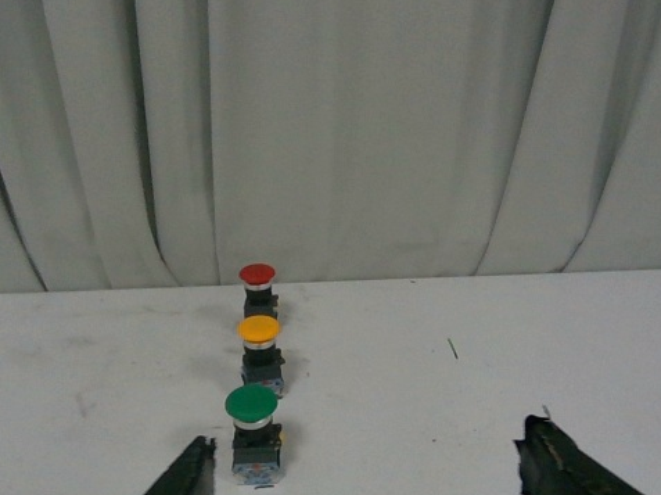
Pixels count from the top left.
the yellow button seen at <258, 327> depth (mm): 487
the green button seen at <251, 404> depth (mm): 397
the red-capped button seen at <254, 275> depth (mm): 581
the green button seen at <251, 404> width estimate (mm): 36
